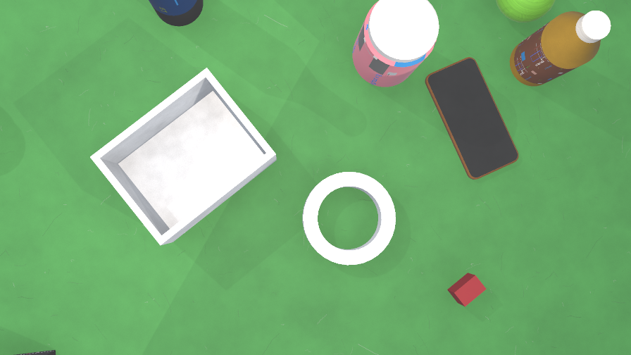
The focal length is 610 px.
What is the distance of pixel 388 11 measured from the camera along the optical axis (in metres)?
0.63

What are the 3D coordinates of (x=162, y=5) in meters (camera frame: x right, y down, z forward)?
(-0.169, -0.190, 0.668)

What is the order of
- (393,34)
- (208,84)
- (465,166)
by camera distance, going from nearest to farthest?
1. (393,34)
2. (208,84)
3. (465,166)

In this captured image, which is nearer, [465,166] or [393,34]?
[393,34]

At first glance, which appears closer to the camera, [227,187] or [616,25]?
[227,187]

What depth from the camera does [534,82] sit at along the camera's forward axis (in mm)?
742

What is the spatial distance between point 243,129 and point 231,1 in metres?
0.16

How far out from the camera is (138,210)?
0.65 metres

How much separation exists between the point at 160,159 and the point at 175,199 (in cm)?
5.1

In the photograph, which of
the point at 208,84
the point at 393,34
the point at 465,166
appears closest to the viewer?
the point at 393,34

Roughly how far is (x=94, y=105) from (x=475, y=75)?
1.531 ft

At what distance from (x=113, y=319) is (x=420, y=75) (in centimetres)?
47.5

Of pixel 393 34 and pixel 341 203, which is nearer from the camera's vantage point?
pixel 393 34

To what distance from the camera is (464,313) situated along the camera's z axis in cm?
74.0

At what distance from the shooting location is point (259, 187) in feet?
2.41

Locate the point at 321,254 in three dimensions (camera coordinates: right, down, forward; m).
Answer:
(0.007, 0.090, 0.710)

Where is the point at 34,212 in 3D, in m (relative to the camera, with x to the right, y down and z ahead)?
(-0.332, 0.041, 0.717)

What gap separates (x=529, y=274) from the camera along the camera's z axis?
74.8cm

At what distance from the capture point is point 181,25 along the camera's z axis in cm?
73.9

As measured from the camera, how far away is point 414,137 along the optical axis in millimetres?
750

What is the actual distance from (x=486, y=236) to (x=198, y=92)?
0.39m

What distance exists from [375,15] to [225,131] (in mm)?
230

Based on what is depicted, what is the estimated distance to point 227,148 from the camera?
2.402 feet
